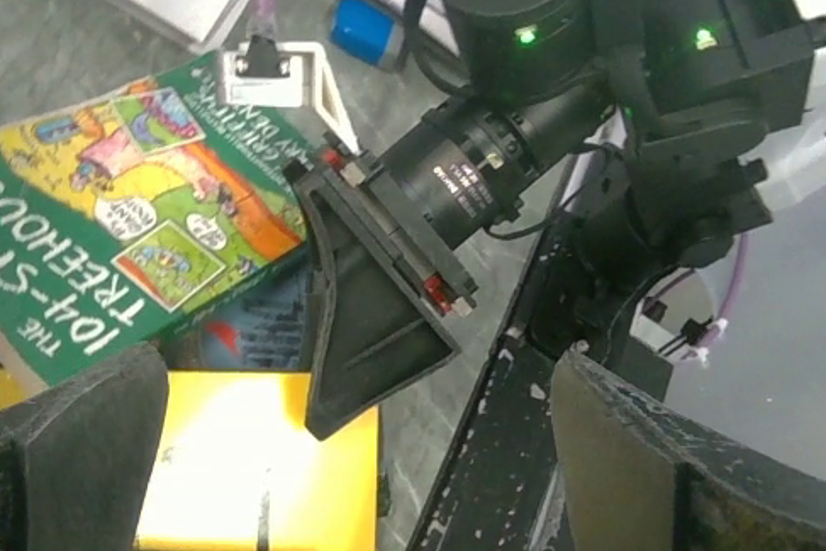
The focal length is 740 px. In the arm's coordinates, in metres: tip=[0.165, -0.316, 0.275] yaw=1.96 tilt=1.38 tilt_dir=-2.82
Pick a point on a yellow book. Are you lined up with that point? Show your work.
Yellow book: at (260, 492)
Where the gripper would land if it went straight down: (202, 526)
Error right in the picture ≈ 0.024 m
Error up in the picture ≈ 0.017 m
Picture right, in the arm's axes = (cos(yaw), sin(yaw)) = (cos(1.96), sin(1.96)) = (-0.379, 0.925)
Picture up, in the arm's axes = (-sin(yaw), cos(yaw)) = (-0.925, -0.379)
Move = error right × picture right + error up × picture up = 0.024 × (-0.379, 0.925) + 0.017 × (-0.925, -0.379) = (-0.025, 0.016) m
Goal = tip + move = (0.165, -0.316) + (-0.025, 0.016) = (0.140, -0.300) m
Length of the move = √((-0.025)² + 0.016²) = 0.030 m
Lined up (within 0.02 m)? 0.030 ≥ 0.02, so no
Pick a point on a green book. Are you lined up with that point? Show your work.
Green book: at (90, 222)
Where the gripper would land if it went straight down: (202, 526)
Error right in the picture ≈ -0.073 m
Error up in the picture ≈ 0.126 m
Picture right, in the arm's axes = (cos(yaw), sin(yaw)) = (cos(1.96), sin(1.96)) = (-0.379, 0.925)
Picture up, in the arm's axes = (-sin(yaw), cos(yaw)) = (-0.925, -0.379)
Move = error right × picture right + error up × picture up = -0.073 × (-0.379, 0.925) + 0.126 × (-0.925, -0.379) = (-0.089, -0.115) m
Goal = tip + move = (0.165, -0.316) + (-0.089, -0.115) = (0.076, -0.431) m
Length of the move = √((-0.089)² + (-0.115)²) = 0.145 m
Lined up (within 0.02 m)? 0.145 ≥ 0.02, so no
